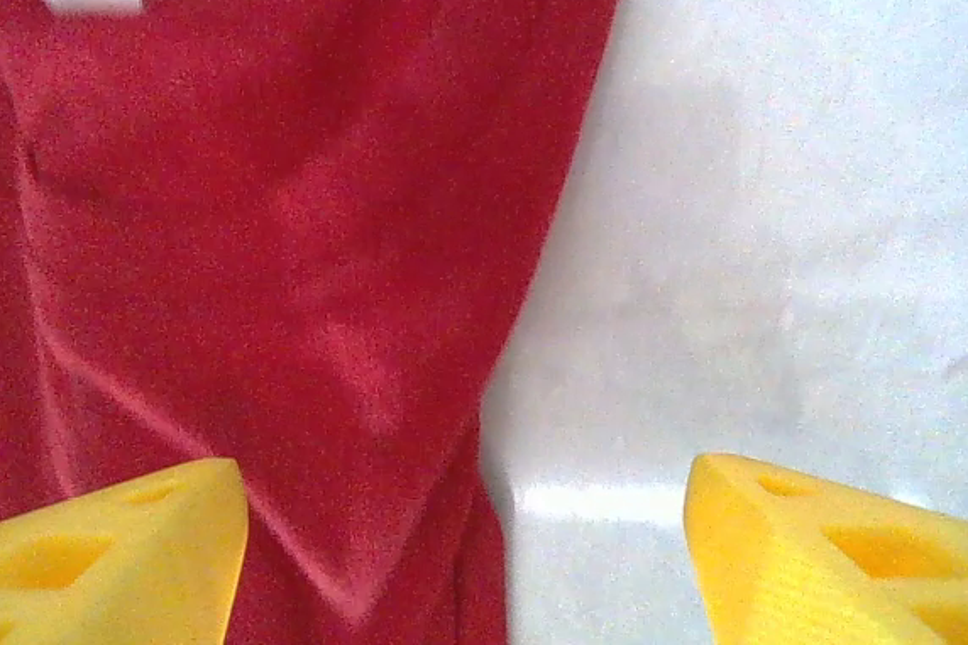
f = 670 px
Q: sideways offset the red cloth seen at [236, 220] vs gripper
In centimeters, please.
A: 5.4 to the left
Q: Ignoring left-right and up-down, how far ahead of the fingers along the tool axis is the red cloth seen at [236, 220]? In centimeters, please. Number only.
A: 7.7
